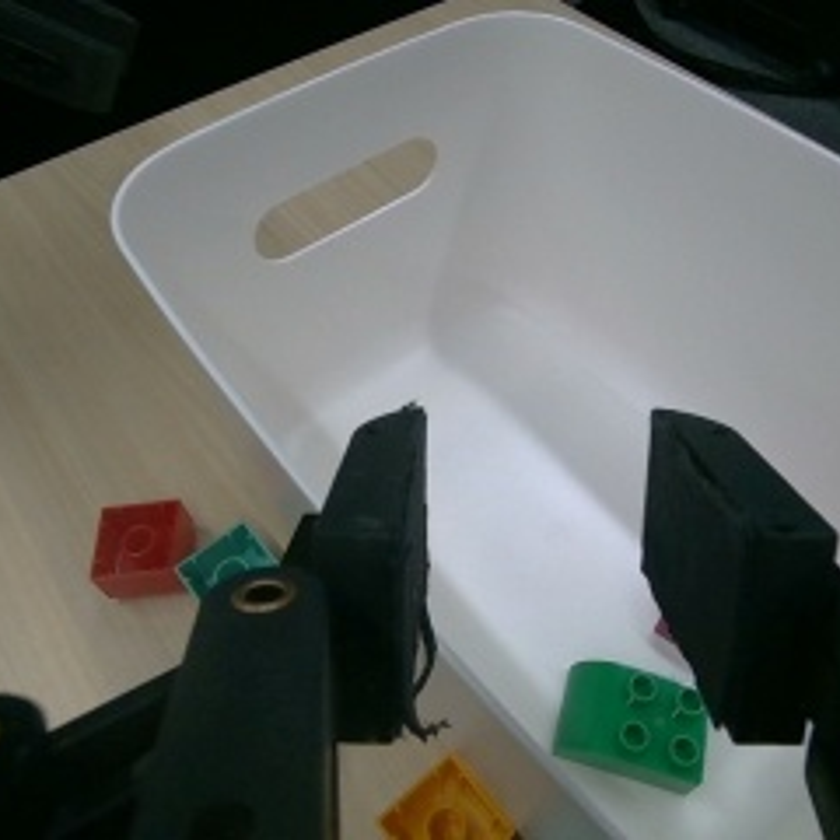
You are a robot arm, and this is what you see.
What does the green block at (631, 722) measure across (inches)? 1.9 inches
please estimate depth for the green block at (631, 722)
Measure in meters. 0.248 meters
